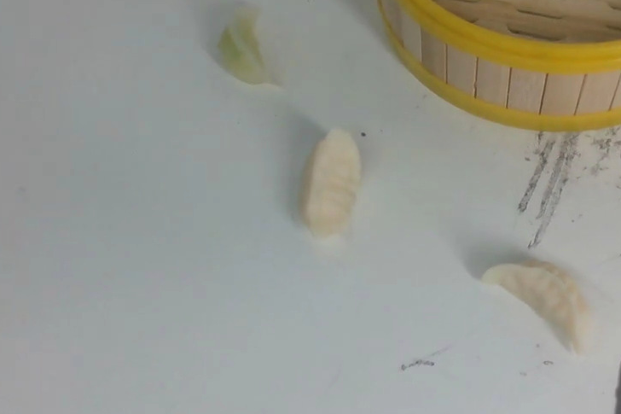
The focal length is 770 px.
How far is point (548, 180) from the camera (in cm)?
42.2
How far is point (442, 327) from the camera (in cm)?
39.2
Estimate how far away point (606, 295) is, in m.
0.390
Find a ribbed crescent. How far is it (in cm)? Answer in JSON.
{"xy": [544, 300], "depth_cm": 37.8}
